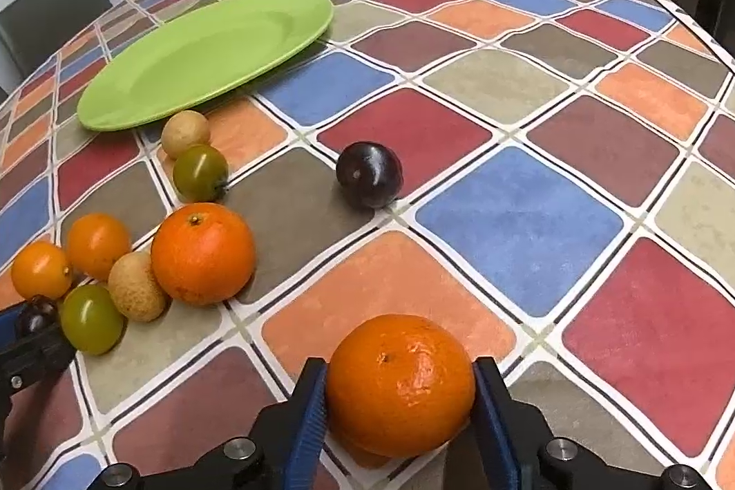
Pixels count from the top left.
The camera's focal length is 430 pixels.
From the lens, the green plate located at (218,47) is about 29.9 centimetres away.
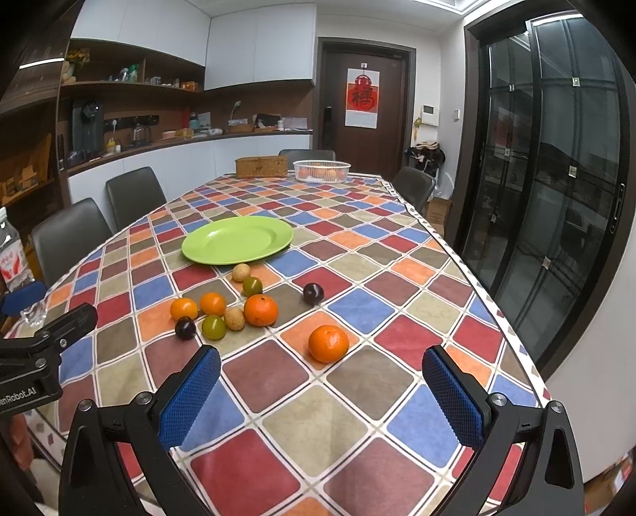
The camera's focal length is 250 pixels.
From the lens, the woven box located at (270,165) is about 106.5 centimetres away.
